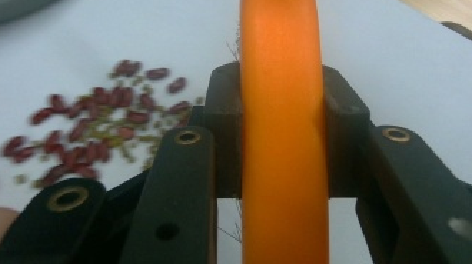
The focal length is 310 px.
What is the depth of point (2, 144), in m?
0.195
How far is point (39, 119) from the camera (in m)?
0.204
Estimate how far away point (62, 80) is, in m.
0.221
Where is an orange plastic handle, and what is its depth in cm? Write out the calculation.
Pixel: (285, 177)
Edge pixels: (242, 93), (322, 92)
Span in pixels = √((322 - 242)² + (93 - 92)²) = 80 px
Real span ≈ 2.0 cm
Distance from the camera = focal length · real span / span in pixels = 310 · 2.0 / 80 = 7.8 cm
